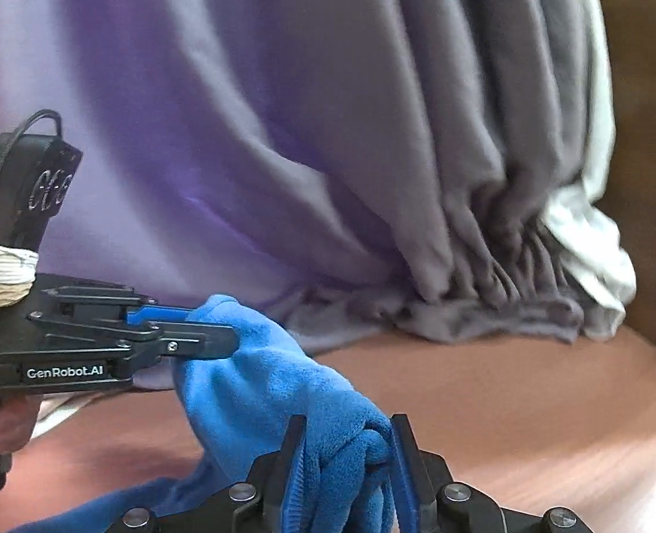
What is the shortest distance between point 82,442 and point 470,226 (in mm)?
462

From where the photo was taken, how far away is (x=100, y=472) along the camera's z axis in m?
0.242

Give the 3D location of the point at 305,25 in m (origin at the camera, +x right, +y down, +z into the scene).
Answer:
(-0.023, -0.224, 0.275)

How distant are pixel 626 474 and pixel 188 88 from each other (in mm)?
500

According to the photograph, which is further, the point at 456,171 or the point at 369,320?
the point at 369,320

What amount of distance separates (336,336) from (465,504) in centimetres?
35.2

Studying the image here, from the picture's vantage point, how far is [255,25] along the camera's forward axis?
29.0 centimetres

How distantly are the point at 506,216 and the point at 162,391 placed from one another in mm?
421

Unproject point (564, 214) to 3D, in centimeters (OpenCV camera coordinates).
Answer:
(27.8, -7.3, 35.7)

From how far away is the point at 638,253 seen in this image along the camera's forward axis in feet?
1.078

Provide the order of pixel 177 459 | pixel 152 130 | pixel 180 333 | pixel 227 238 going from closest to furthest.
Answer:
pixel 180 333, pixel 177 459, pixel 152 130, pixel 227 238

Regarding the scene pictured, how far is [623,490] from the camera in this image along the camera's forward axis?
15.9 cm

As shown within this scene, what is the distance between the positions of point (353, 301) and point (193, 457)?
25.6 centimetres

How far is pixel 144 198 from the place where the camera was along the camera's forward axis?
320 millimetres

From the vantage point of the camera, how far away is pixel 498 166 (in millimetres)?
287

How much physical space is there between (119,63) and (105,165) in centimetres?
11.1

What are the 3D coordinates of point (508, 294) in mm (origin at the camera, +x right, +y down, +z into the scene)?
(215, 28, 387)

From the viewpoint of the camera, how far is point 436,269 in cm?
36.9

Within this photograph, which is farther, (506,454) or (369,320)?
(369,320)

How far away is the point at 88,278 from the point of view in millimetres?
299

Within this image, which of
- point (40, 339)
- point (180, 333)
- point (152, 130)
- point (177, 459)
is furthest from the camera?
point (152, 130)

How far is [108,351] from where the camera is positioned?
159 mm

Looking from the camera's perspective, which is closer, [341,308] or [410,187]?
[410,187]
